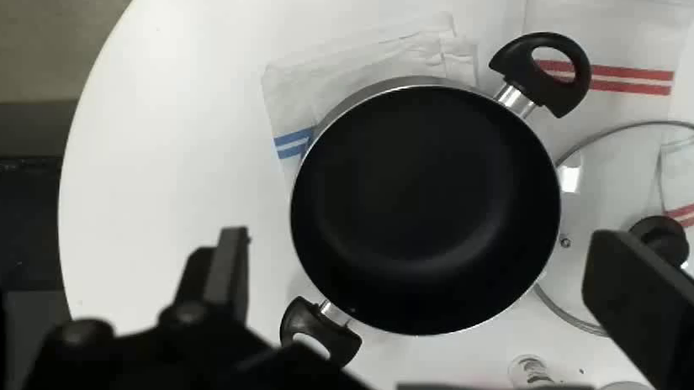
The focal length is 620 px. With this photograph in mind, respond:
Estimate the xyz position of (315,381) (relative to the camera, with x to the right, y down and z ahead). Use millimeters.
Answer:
(-5, 28, 92)

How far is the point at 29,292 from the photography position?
114.1 centimetres

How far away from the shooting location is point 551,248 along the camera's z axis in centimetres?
59.9

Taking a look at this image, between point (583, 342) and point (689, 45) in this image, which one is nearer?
point (689, 45)

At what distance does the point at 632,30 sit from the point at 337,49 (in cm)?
29.2

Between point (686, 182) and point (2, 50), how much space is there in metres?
1.477

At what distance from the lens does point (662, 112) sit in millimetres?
657

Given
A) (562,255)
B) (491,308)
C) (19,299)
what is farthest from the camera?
(19,299)

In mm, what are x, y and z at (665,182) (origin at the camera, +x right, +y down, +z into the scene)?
(333, -13, 677)

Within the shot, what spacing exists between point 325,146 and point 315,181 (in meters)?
0.043

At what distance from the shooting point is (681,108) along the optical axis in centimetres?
65.7

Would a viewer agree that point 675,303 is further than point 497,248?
No

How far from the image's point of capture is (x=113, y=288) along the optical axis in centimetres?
73.9

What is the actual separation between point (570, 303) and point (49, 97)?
4.303 ft

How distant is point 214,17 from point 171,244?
269 mm

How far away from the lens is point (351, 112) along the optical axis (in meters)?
0.618

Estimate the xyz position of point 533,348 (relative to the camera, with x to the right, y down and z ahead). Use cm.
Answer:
(21.8, 18.0, 74.8)

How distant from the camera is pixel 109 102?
66.7 centimetres

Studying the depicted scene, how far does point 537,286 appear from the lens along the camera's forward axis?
0.717m

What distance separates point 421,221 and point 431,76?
160mm

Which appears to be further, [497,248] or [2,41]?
[2,41]

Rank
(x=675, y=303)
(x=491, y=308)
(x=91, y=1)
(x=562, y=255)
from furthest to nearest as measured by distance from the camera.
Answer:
(x=91, y=1) → (x=562, y=255) → (x=491, y=308) → (x=675, y=303)

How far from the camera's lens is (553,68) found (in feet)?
2.097
